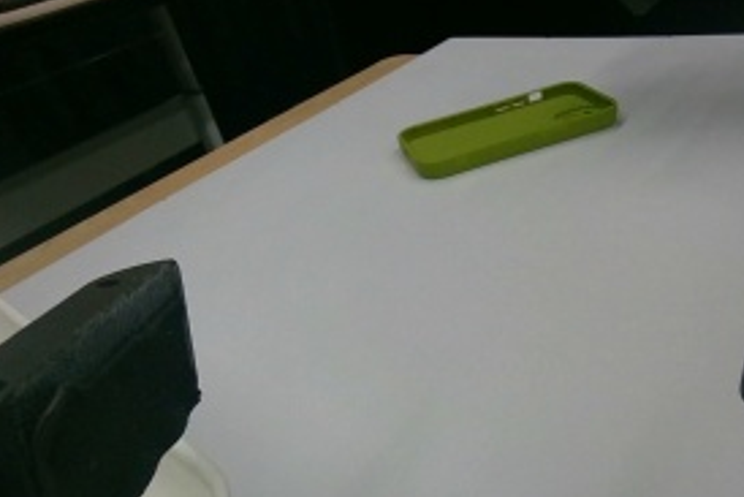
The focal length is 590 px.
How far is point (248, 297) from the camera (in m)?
0.34
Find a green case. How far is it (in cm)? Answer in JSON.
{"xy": [457, 142], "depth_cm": 44.6}
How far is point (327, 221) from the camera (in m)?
0.39
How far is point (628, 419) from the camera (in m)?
0.22
